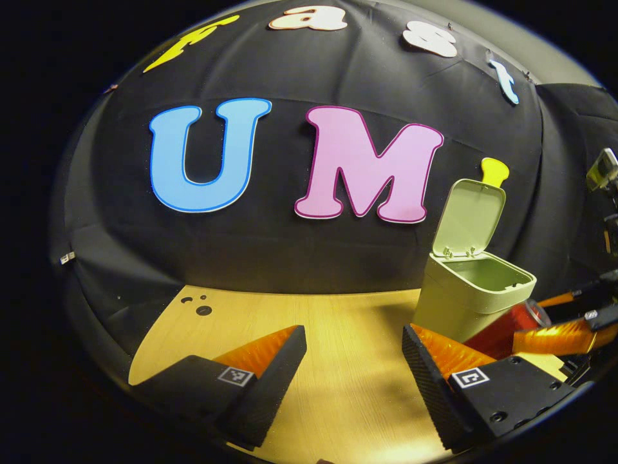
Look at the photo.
Estimate the distance between the camera and the spot at (242, 227). Roughly is fine.
0.49m.

Depth to the spot at (192, 220), please. Roughly is fine.
0.47m.

need distance the spot at (363, 372) to the spot at (242, 227)
Roughly is fine.
0.47m.

what is distance of the spot at (434, 229) to the camera
Roughly is fine.
0.51m.

Give the 3D distance separating the spot at (401, 235) and the spot at (192, 220). Roughly is fine.
0.55m.

Which of the two, the spot at (494, 226) or the spot at (470, 303), is further from the camera?
The spot at (494, 226).

Estimate depth: the spot at (401, 235). Roughly is fine.
0.52m.

